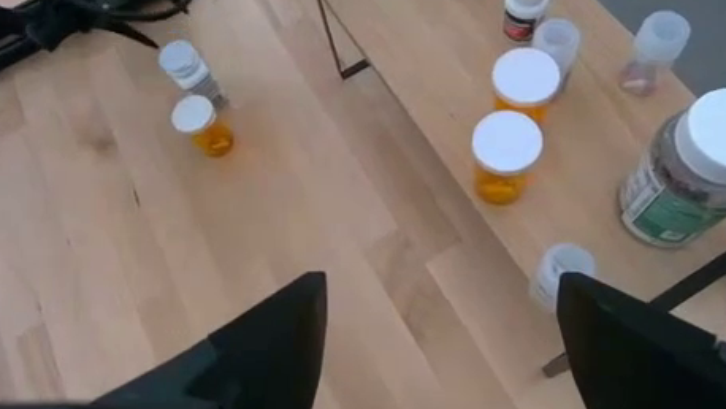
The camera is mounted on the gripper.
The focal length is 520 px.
Operator: How far away does the point at <438, 194> sit from the point where this was shot?
Robot: It's roughly 0.541 metres from the lens.
Operator: how much farther is the point at <7, 162> compared to the point at <328, 393>
Robot: The point at <7, 162> sits 0.179 metres further back.
Operator: depth of the point at <221, 186>
Robot: The camera is 0.591 metres from the point at <221, 186>.
Operator: the camera and the point at <477, 229> less than 0.7 metres apart? Yes or no?
Robot: Yes.
